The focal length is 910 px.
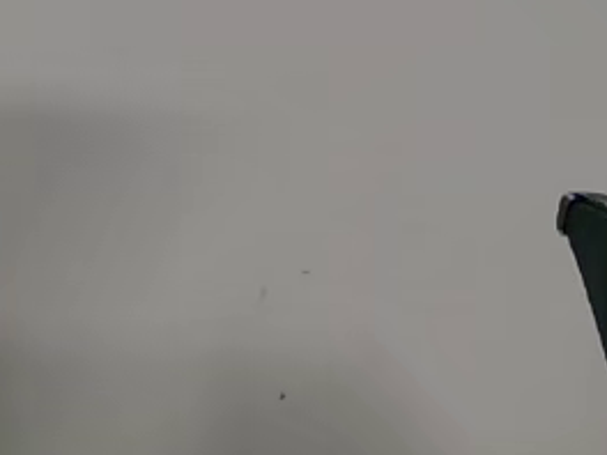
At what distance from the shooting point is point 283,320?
0.190 meters

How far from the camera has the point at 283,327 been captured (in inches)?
7.40

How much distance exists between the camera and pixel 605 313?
10.1 cm

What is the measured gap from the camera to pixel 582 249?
106mm

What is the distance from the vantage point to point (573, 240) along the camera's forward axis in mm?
109
